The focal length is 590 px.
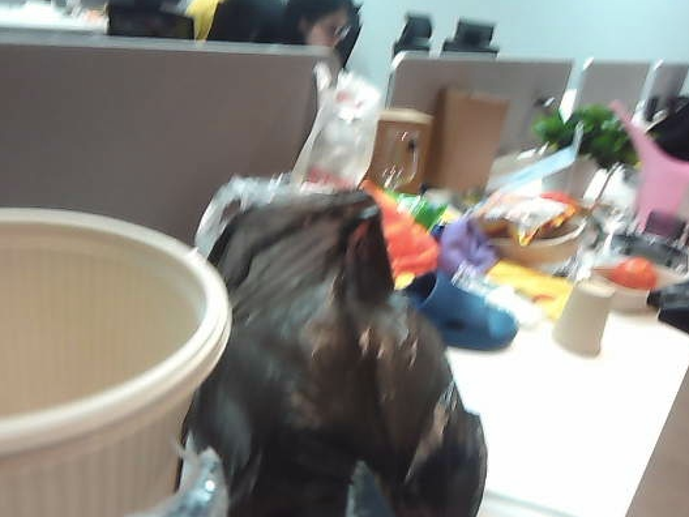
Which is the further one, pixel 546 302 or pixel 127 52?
pixel 546 302

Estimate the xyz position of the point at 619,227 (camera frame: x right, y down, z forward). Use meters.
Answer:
(0.595, -0.067, 1.290)

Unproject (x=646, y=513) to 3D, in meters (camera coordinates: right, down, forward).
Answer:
(0.306, 0.258, 0.607)

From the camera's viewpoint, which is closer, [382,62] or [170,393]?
[170,393]

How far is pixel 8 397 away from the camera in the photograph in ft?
1.473

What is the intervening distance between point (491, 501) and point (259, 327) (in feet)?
1.001

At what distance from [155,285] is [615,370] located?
690 mm

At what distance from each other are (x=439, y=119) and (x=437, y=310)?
690mm

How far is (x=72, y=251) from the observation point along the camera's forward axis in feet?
1.422

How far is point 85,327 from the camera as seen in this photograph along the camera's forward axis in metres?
0.448

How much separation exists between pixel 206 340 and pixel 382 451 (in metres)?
0.184

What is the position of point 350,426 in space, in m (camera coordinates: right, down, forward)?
(0.004, 0.121, 0.431)

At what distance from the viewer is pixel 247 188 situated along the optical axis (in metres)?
0.524

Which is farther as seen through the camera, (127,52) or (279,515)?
(127,52)

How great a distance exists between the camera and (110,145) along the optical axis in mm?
762

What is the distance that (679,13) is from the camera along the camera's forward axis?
377.9cm

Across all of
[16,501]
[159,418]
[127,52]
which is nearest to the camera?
[16,501]

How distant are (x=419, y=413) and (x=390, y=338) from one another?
0.065m

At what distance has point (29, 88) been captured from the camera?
25.76 inches

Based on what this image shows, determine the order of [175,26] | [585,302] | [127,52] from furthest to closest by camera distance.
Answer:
[175,26]
[585,302]
[127,52]

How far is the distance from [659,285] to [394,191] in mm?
502

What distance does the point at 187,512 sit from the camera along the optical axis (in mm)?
84

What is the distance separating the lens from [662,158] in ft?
4.417
